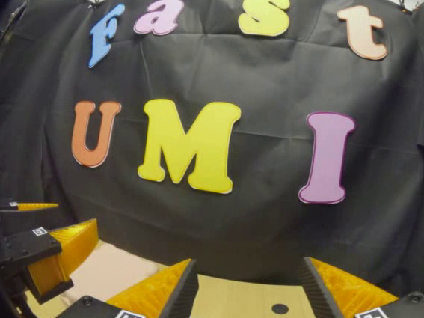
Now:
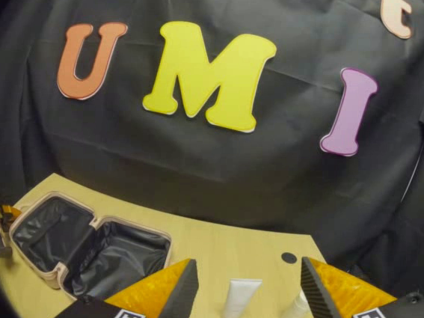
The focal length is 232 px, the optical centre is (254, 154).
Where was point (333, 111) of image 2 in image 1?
[307, 160]
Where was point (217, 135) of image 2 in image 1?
[201, 197]
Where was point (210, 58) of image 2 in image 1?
[185, 129]
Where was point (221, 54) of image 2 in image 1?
[194, 125]
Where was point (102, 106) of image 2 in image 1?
[108, 174]
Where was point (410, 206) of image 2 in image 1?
[423, 242]
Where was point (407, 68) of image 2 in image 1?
[389, 90]
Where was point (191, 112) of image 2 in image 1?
[175, 179]
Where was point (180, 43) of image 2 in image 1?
[160, 119]
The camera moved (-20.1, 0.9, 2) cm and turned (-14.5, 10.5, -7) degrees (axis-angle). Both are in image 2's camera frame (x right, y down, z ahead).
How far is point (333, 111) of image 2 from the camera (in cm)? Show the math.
Same point in image 1: (307, 160)
Lens distortion: too large to triangulate
Estimated depth ≈ 67.3 cm
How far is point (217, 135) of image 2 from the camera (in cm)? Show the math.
Same point in image 1: (201, 197)
Lens distortion: too large to triangulate
Estimated depth ≈ 67.3 cm
